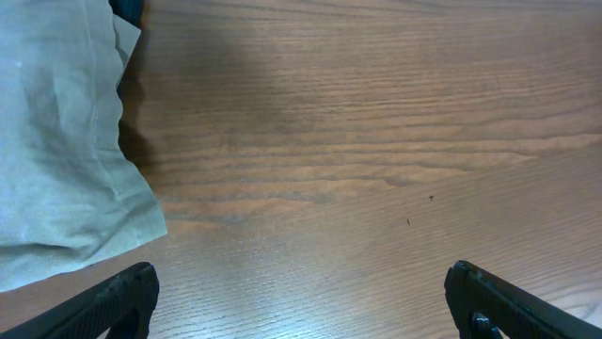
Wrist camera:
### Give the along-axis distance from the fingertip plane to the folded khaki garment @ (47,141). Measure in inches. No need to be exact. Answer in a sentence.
Measured along the approach axis, the fingertips are short of the folded khaki garment @ (47,141) by 4 inches.

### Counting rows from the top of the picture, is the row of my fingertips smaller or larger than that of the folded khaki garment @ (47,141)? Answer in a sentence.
The row number is larger for the fingertips.

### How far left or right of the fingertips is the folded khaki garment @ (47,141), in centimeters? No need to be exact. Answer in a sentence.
The left/right gap between the gripper fingers and the folded khaki garment @ (47,141) measures 14 centimeters left.

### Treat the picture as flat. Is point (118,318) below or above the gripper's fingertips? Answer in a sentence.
Point (118,318) appears below the gripper's fingertips in the picture.

